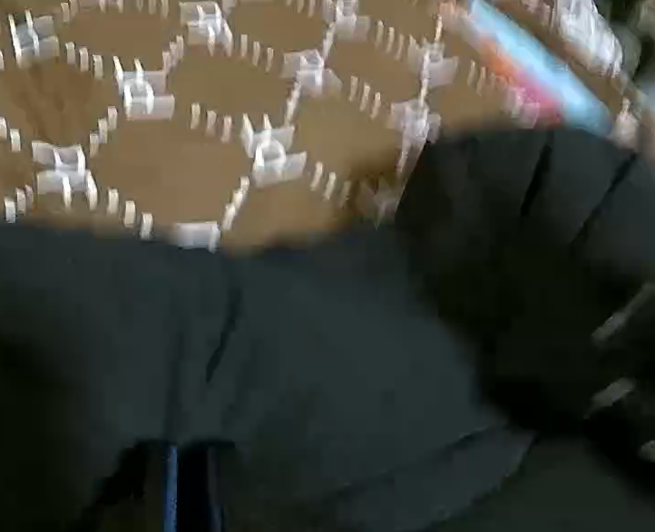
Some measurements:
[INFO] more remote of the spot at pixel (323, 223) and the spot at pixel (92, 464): spot at pixel (323, 223)
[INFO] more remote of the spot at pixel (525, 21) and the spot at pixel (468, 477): spot at pixel (525, 21)
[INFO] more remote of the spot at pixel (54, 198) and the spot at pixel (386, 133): spot at pixel (386, 133)
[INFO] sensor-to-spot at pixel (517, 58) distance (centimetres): 72
